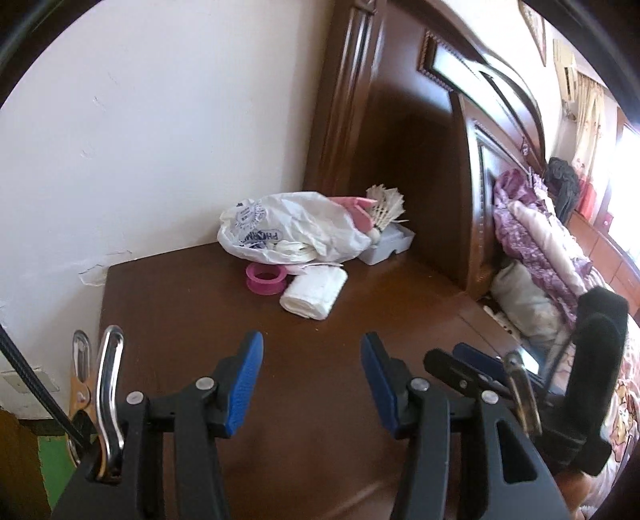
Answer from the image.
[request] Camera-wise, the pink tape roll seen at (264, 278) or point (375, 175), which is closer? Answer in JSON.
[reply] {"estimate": "pink tape roll seen at (264, 278)"}
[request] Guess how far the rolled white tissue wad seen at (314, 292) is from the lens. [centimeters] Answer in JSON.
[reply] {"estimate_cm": 24.9}
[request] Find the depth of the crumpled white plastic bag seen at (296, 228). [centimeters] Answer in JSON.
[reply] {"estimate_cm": 26.5}
